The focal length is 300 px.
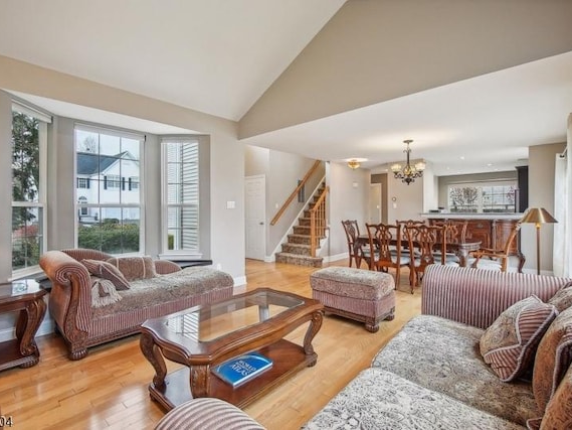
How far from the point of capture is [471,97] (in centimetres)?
307

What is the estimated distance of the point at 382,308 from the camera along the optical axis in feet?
10.1

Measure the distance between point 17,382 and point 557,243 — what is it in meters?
6.36

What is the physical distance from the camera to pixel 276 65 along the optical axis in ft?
13.2

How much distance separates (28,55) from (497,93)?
450cm

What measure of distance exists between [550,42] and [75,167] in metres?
4.82

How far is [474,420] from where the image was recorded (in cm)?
114

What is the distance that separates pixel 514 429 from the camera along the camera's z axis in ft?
3.62

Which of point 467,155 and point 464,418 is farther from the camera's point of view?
point 467,155

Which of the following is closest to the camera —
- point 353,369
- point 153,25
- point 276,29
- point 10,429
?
point 10,429

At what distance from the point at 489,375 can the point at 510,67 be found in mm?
2360

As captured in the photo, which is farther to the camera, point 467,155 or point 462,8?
point 467,155

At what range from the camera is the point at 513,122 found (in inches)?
156

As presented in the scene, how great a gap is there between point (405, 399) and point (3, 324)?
342cm

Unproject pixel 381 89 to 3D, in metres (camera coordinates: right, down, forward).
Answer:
(1.00, -1.32, 3.18)

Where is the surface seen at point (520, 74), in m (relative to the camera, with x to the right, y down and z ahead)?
(1.98, -1.19, 2.59)

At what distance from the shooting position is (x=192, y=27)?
3.13m

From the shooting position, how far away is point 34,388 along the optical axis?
2025mm

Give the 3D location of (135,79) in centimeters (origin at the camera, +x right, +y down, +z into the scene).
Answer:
(-175, -157, 346)

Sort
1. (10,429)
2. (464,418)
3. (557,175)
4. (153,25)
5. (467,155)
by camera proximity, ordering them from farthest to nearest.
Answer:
(467,155)
(557,175)
(153,25)
(10,429)
(464,418)

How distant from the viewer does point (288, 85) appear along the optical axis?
410cm

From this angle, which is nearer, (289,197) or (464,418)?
(464,418)

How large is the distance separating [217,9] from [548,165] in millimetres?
5756
